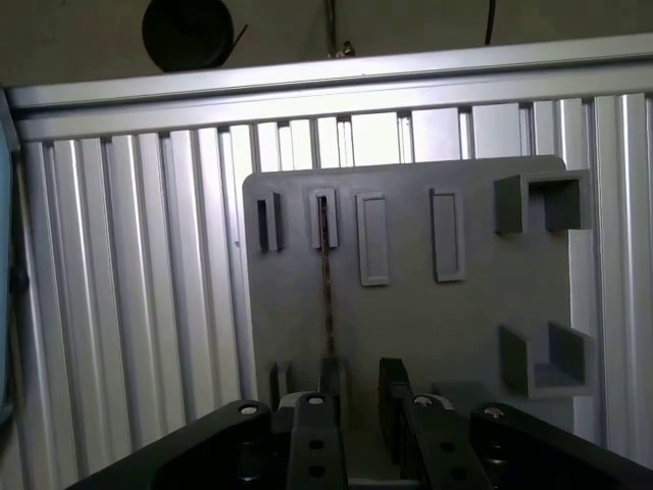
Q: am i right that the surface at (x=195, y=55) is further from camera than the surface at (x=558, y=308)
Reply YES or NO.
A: YES
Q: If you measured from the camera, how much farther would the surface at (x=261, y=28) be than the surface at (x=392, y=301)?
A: 78.7 centimeters
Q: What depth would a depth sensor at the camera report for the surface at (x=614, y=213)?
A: 26.1 centimeters
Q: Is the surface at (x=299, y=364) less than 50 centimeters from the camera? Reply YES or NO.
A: YES
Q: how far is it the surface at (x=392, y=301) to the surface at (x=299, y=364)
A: 7.3 centimeters
